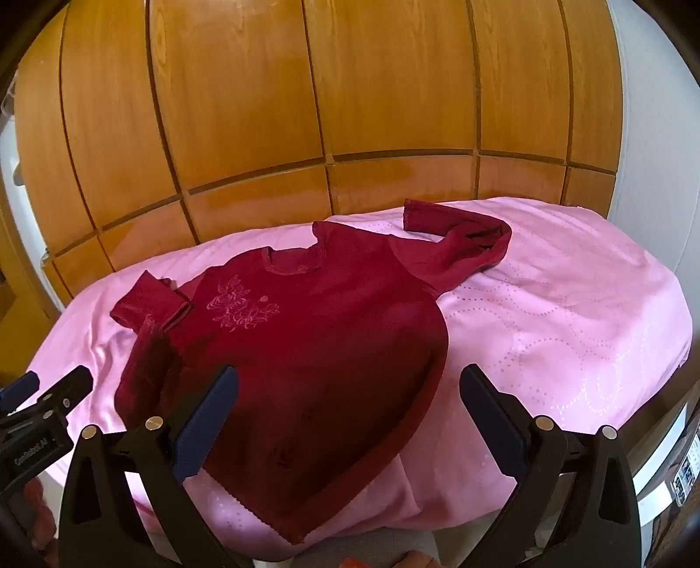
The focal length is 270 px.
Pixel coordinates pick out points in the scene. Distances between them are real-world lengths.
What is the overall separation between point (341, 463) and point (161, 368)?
25.1 cm

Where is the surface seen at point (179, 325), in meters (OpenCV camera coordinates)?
(-0.281, 0.055, 0.386)

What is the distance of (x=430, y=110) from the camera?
518mm

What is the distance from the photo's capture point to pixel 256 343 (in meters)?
0.33

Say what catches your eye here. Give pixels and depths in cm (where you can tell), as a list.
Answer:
- white appliance (658, 503)
- pink cloth (569, 315): 29.3 cm
- wooden wardrobe wall (327, 109): 50.6 cm
- pink rose embroidery (240, 308): 38.6 cm

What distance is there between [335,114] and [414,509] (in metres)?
0.69

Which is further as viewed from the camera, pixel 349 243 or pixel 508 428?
pixel 349 243

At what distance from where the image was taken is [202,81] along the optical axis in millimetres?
403

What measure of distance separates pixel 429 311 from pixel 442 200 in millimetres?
479

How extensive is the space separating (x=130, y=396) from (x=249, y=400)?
165mm

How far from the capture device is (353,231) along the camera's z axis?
0.47 m

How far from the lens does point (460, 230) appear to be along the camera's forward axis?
1.415 ft

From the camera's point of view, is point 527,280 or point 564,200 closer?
point 527,280

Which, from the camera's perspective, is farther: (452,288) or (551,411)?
(452,288)

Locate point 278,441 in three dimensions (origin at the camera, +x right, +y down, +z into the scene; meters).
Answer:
(-0.063, 0.135, 0.212)

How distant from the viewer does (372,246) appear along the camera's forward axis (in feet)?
1.50

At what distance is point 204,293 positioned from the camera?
43.1 cm

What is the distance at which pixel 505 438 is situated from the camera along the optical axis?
0.07 m
